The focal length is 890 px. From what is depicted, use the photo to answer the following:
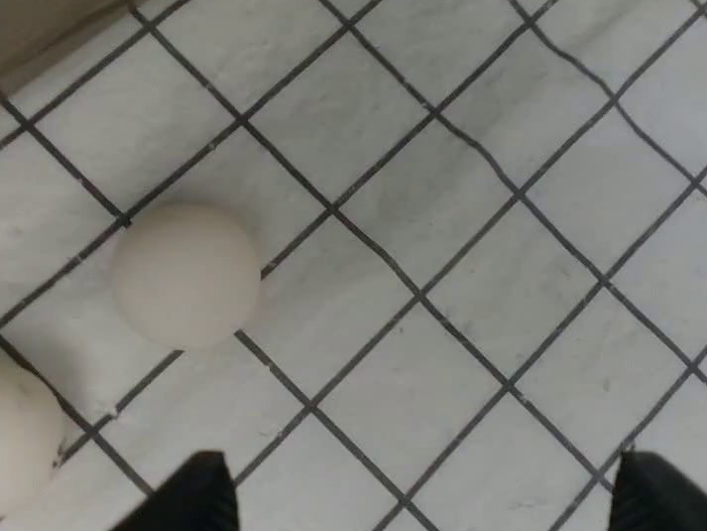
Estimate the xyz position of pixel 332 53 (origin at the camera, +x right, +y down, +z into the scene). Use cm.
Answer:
(-0.7, -6.9, 29.3)

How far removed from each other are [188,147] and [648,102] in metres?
0.155

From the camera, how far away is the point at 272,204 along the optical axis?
0.917 feet

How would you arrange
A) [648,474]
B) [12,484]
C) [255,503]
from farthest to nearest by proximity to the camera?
[255,503]
[12,484]
[648,474]

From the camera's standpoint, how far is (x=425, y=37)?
0.298 meters

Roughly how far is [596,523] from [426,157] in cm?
12.7

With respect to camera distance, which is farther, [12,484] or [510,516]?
[510,516]

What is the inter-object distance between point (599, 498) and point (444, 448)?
0.052m

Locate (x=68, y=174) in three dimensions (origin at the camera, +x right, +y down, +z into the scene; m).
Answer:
(-0.084, -0.027, 0.274)

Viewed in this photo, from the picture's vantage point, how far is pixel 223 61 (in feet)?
0.944

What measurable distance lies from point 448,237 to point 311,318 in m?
0.051

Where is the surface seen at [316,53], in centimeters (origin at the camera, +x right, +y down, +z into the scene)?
(-1.2, -6.8, 29.2)

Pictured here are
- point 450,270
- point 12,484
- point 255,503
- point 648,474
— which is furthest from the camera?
point 450,270

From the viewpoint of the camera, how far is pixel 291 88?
28.9cm

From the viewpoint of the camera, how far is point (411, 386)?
0.273 metres

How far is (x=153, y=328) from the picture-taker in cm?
24.5

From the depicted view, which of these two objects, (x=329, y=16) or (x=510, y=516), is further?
(x=329, y=16)

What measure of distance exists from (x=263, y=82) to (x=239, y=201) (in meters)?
0.040

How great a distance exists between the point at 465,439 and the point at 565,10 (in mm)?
150

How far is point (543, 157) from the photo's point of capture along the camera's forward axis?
29.4 cm

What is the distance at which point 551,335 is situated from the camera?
0.926 ft

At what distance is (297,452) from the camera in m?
0.264

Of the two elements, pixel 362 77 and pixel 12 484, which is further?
pixel 362 77
